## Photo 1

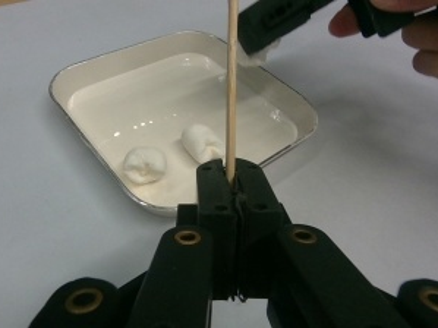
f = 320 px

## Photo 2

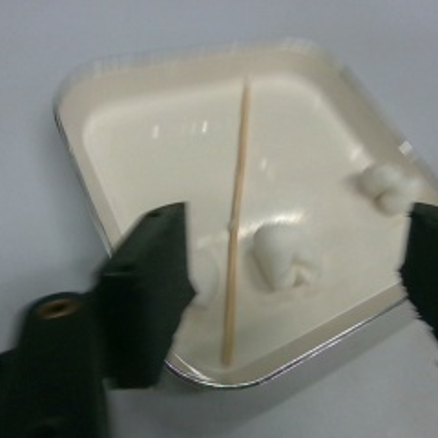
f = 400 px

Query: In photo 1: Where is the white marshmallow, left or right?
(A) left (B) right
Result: (A)
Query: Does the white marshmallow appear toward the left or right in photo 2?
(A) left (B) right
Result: (B)
